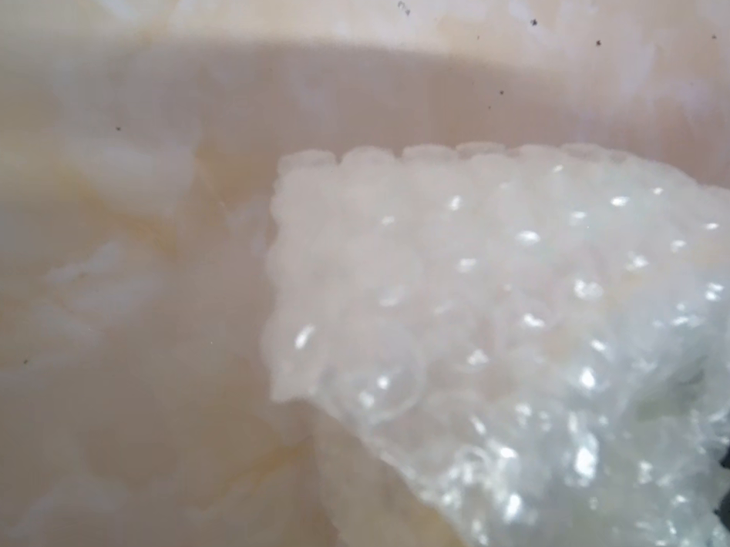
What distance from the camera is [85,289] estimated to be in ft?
0.320

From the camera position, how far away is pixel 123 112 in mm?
103

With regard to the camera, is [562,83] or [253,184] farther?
[562,83]

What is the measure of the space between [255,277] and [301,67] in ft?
0.146

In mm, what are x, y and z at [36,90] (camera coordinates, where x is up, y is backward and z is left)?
(29, -98, 57)

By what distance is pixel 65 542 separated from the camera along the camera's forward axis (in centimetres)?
9.2

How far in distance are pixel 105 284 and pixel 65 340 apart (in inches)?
0.45

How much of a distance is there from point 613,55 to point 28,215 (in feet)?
0.530

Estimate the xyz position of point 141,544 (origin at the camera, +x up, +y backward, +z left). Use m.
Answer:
(-0.048, -0.096, 0.042)

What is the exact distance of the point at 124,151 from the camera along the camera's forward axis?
0.103 m

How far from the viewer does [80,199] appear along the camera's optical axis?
9.9cm

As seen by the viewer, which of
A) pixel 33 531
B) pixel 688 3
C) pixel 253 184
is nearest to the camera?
pixel 33 531

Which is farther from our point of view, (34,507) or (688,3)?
(688,3)

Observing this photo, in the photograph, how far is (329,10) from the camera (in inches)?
4.84

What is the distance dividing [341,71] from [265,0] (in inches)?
0.79

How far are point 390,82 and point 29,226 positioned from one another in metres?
0.080

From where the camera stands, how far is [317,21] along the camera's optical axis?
0.121 m

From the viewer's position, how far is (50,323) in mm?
95

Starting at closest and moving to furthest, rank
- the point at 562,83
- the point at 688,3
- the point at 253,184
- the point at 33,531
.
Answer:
the point at 33,531
the point at 253,184
the point at 562,83
the point at 688,3

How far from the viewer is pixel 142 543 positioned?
0.097 metres

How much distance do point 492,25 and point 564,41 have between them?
0.027m

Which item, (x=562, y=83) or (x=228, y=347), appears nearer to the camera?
(x=228, y=347)

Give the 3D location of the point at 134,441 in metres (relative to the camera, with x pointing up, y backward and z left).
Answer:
(-0.030, -0.098, 0.043)
